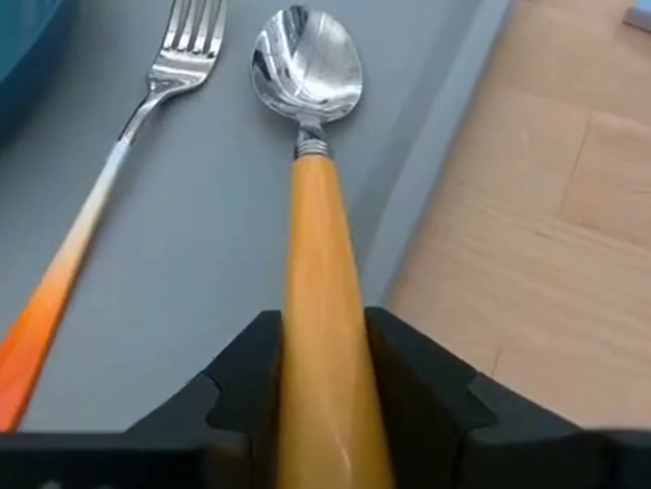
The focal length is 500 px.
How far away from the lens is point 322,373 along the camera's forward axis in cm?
8.4

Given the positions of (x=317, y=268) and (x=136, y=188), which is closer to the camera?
(x=317, y=268)

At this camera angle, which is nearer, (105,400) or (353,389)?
(353,389)

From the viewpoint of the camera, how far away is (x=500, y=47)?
0.195 metres

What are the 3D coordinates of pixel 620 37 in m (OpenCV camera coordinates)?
(0.107, -0.075, 0.196)

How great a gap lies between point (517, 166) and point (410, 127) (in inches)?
1.43

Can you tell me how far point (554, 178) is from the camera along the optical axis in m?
0.169

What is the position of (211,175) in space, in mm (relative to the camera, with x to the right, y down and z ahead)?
(-40, -24, 171)

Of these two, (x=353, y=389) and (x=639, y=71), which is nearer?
(x=353, y=389)

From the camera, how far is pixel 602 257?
0.156m

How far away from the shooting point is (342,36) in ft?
0.587

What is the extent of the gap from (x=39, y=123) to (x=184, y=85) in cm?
6.0

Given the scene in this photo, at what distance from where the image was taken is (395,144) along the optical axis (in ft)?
0.562

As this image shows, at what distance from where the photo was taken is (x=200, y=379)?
7.2 cm

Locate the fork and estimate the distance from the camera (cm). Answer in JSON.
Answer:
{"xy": [85, 222], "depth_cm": 16.1}

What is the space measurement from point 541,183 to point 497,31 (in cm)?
6.0

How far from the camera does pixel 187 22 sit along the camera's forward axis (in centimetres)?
20.1

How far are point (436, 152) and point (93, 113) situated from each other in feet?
0.421
